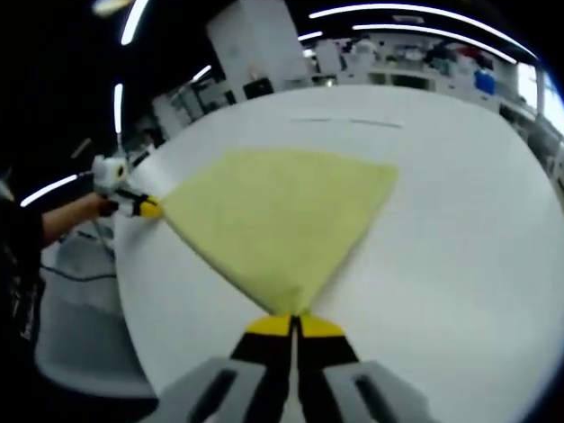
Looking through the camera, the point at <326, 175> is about 9.2 in away.
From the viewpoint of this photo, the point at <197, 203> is 12.0 in away.
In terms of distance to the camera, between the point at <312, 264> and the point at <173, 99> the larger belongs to the point at <173, 99>.
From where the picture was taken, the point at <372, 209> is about 6.9 in away.
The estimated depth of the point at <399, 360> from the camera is 3.1 in.
